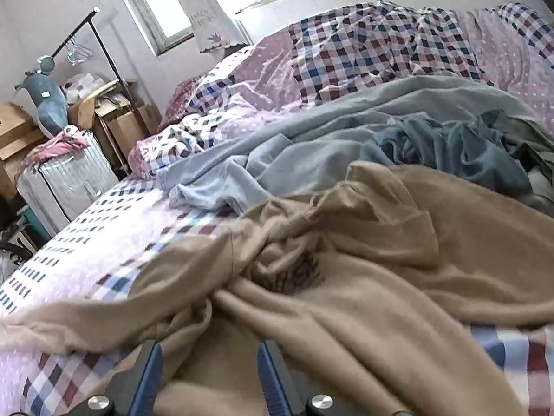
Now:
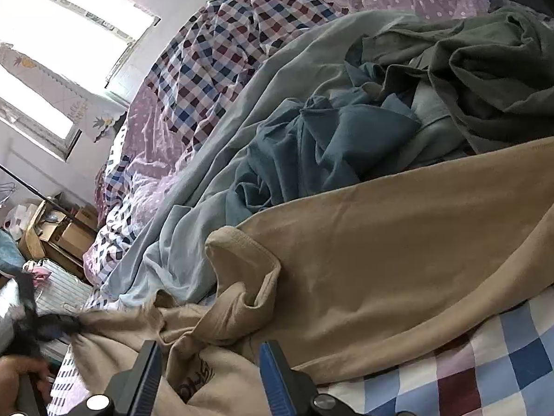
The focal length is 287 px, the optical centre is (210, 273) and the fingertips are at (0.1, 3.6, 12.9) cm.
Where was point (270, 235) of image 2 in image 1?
[420, 186]
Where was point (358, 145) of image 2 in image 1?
[500, 169]
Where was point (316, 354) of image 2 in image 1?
[440, 289]
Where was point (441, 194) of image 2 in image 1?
[540, 232]
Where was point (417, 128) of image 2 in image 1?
[529, 191]
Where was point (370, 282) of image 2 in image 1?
[482, 260]
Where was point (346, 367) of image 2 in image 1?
[464, 307]
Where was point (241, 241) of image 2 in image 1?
[391, 177]
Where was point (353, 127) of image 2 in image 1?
[498, 157]
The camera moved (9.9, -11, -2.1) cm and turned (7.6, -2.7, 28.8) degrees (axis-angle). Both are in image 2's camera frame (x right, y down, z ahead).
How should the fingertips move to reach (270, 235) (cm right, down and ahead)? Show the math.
Same point in image 1: (420, 186)
Lens distortion: too large to triangulate
Depth by eye ≈ 23.2 cm
Right of the camera = (x - centre x) · depth / focal length = (270 - 210) · 23.2 / 287 = 4.9 cm
Down from the camera = (y - centre y) · depth / focal length = (235 - 273) · 23.2 / 287 = -3.1 cm
From the fingertips = (right, down, depth) - fingertips = (4.9, -3.1, 23.2) - (0.1, 3.6, 12.9) = (4.8, -6.7, 10.3) cm
Between the fingers? no
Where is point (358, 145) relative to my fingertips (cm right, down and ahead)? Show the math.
Same point in image 1: (500, 169)
Lens distortion: too large to triangulate
Depth by eye ≈ 18.6 cm
Right of the camera ≈ 11.5 cm
Down from the camera ≈ -10.1 cm
From the fingertips = (right, down, depth) - fingertips = (11.5, -10.1, 18.6) - (0.1, 3.6, 12.9) = (11.4, -13.7, 5.7) cm
Between the fingers? no
